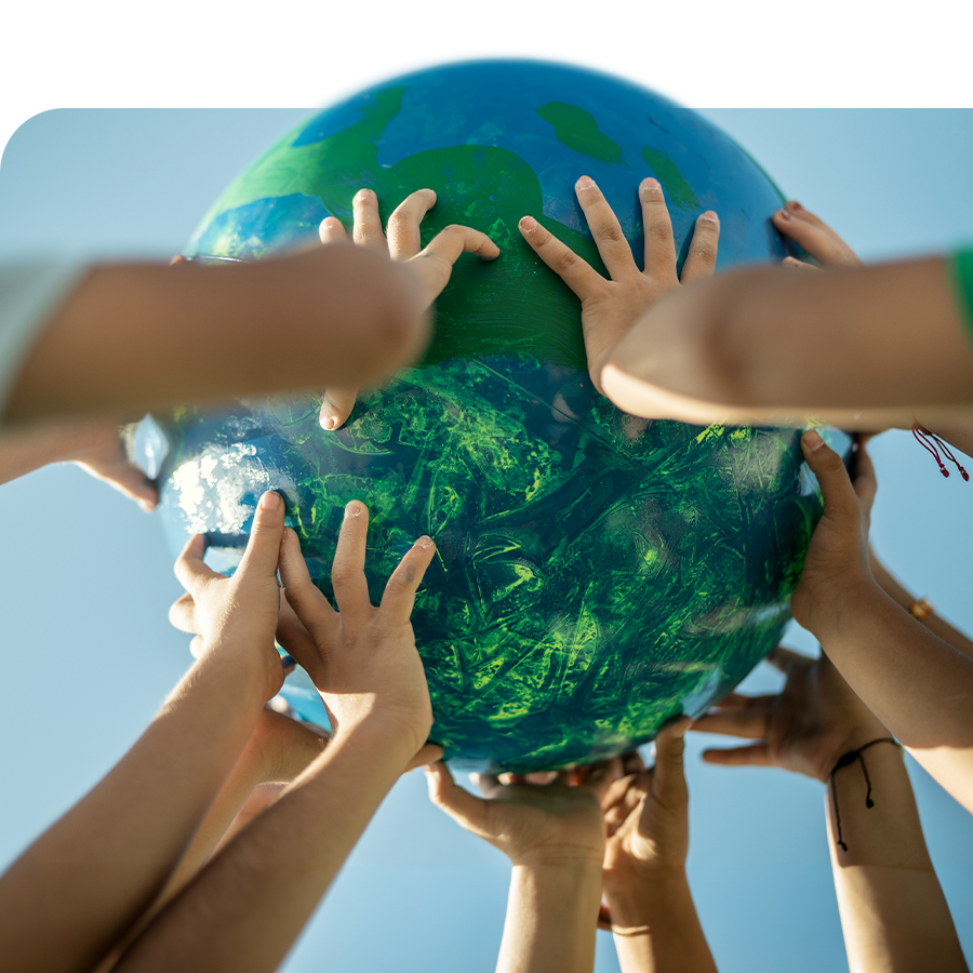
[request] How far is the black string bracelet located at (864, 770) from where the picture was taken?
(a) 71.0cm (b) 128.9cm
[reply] a
